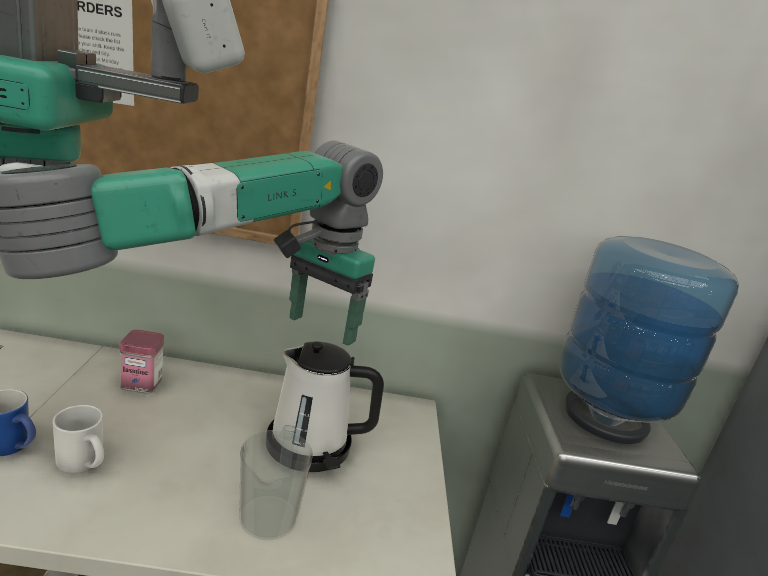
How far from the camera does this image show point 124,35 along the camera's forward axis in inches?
44.07

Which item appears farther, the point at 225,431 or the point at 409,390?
the point at 409,390

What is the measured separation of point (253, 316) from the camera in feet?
4.485

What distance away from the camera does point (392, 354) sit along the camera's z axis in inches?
55.09

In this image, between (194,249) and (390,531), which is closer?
(390,531)

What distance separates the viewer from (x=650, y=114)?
1174mm

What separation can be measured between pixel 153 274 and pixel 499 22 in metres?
0.947

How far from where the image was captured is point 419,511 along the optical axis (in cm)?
107.4

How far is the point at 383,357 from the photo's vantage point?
1.403 m

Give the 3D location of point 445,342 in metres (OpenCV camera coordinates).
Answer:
(0.152, 0.135, 1.384)

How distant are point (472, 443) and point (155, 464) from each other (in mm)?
802

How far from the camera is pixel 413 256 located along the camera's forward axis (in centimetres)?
130.1

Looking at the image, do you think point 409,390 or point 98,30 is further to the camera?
point 409,390

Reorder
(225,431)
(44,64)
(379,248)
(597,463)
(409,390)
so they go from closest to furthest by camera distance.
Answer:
(44,64) → (597,463) → (225,431) → (379,248) → (409,390)

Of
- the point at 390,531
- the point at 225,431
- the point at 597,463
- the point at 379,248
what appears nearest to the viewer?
the point at 390,531

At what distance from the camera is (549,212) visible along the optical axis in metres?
1.256

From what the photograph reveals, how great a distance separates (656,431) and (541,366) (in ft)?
0.955

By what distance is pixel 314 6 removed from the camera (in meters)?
1.095

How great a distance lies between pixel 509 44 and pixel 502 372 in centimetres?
76.1

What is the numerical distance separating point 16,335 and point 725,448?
180.3 cm

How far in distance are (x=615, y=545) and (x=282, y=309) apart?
3.188 feet

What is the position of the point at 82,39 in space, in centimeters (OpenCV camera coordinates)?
(-60.5, -49.9, 112.4)

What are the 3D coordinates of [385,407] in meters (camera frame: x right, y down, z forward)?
(0.004, 0.293, 1.374)
